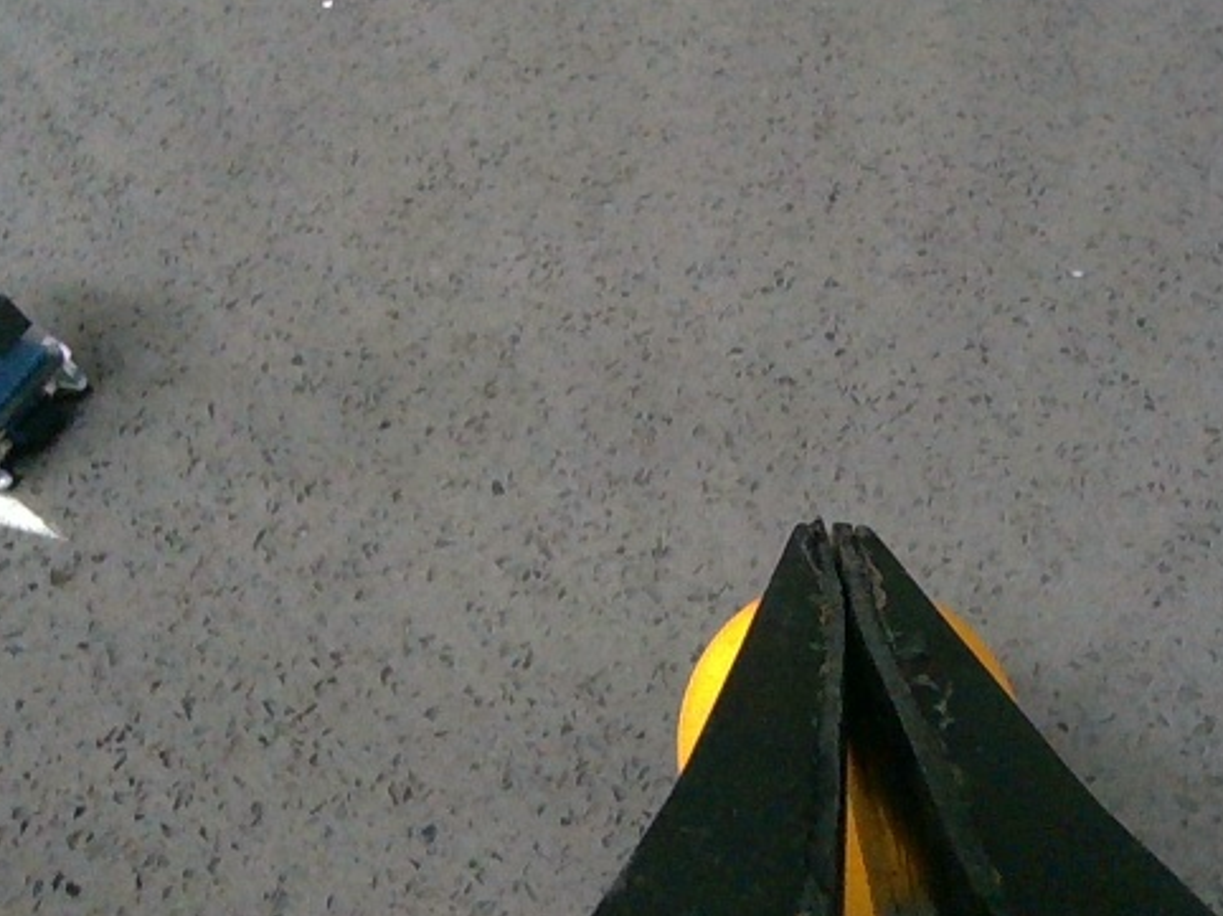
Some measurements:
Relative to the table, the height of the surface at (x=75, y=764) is 0.0 centimeters.
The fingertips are 10.1 centimeters off the table.
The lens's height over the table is 19.4 centimeters.
